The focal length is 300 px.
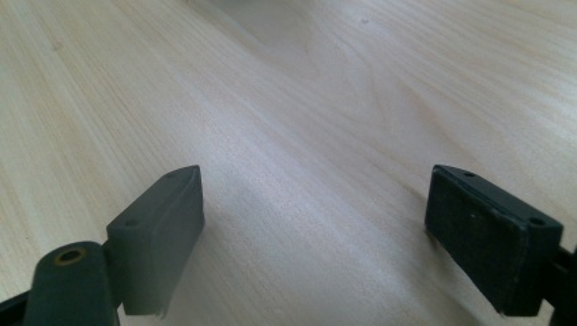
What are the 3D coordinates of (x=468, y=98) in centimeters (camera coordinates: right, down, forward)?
(7.9, -2.8, 12.9)

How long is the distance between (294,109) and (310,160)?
27 mm

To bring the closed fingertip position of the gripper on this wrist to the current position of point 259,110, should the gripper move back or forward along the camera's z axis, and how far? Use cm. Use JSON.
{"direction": "forward", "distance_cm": 1.8}

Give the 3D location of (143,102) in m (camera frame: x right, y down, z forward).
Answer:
(-0.067, -0.028, 0.136)

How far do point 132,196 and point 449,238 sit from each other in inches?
4.30

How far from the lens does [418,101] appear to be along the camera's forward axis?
12.9 centimetres

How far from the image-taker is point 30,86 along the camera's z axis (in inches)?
5.66

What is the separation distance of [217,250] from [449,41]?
14.5 cm

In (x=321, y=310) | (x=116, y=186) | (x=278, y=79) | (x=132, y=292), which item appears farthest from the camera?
(x=278, y=79)

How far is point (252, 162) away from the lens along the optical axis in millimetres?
119

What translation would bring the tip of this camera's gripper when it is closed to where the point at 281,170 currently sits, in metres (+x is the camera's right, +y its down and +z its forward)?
(-0.012, -0.003, 0.004)

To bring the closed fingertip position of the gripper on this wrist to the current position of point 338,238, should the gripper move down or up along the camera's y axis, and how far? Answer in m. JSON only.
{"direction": "down", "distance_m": 0.020}

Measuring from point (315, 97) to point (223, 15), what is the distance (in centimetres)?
7.6

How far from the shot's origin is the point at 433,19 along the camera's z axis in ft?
0.50

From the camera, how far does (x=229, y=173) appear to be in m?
0.12

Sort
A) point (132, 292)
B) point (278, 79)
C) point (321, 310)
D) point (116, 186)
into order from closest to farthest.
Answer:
point (132, 292), point (321, 310), point (116, 186), point (278, 79)

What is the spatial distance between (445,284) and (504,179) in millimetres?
47

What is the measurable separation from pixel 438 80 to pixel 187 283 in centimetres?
13.3

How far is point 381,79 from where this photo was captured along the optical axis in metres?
0.14

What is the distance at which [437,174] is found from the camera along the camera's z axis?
0.08 meters

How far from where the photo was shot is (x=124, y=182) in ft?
0.38

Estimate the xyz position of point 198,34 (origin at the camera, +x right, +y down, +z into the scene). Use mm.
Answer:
(-48, -68, 156)

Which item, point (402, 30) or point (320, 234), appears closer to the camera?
point (320, 234)

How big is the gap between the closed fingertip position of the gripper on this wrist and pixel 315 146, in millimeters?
16

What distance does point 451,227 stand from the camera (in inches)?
3.10

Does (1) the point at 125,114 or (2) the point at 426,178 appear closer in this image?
(2) the point at 426,178

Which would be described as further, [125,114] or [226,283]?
[125,114]
